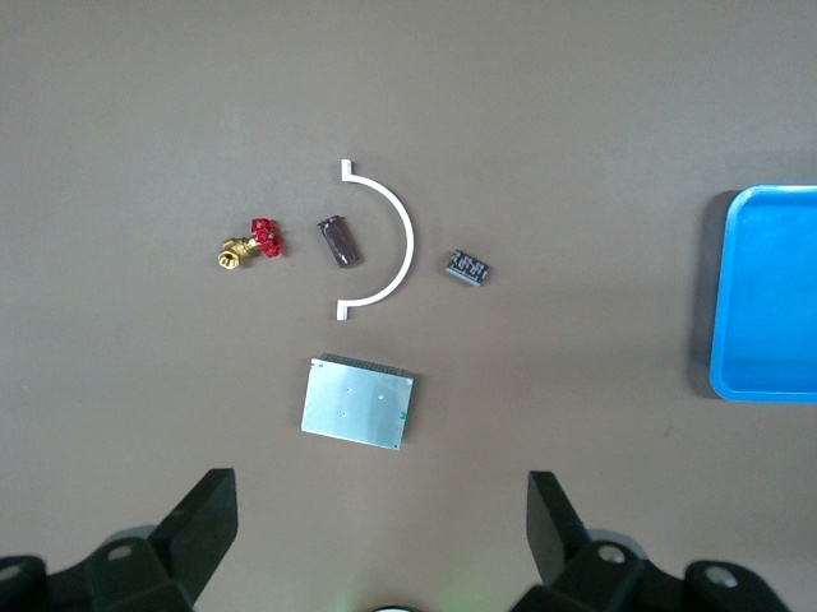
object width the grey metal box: 131 mm
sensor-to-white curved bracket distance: 603 mm
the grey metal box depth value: 625 mm
